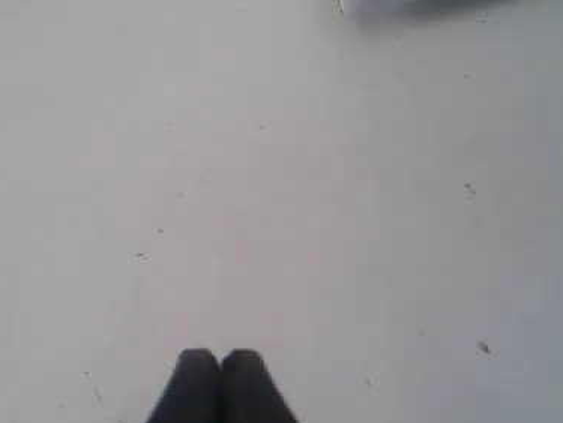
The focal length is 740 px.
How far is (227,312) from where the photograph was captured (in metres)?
0.31

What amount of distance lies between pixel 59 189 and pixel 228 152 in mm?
96

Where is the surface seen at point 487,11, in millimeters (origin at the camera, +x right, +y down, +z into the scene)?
(114, -113, 430)

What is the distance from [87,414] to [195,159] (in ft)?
0.51

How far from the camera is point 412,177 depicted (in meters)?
0.35

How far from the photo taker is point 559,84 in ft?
1.25

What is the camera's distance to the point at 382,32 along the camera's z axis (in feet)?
1.43

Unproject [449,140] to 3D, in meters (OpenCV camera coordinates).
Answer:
(0.080, -0.034, 0.366)

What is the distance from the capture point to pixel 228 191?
370 mm

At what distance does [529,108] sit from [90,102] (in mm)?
249

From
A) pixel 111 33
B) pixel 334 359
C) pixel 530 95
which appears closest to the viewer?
pixel 334 359

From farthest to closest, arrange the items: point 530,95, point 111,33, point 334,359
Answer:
point 111,33, point 530,95, point 334,359

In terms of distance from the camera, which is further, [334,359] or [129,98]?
[129,98]

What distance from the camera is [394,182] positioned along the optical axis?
0.35 metres

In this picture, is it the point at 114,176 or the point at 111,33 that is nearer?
the point at 114,176

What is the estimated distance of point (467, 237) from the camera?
1.050 feet

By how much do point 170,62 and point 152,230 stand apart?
0.14 meters

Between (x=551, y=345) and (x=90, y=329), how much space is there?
0.18 m

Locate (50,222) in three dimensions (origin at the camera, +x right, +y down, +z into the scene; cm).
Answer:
(-12.1, 0.6, 37.8)

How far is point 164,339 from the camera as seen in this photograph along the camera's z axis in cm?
30.8

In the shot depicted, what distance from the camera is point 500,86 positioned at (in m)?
0.39

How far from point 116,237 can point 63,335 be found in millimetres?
60

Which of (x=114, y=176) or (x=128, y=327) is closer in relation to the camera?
(x=128, y=327)
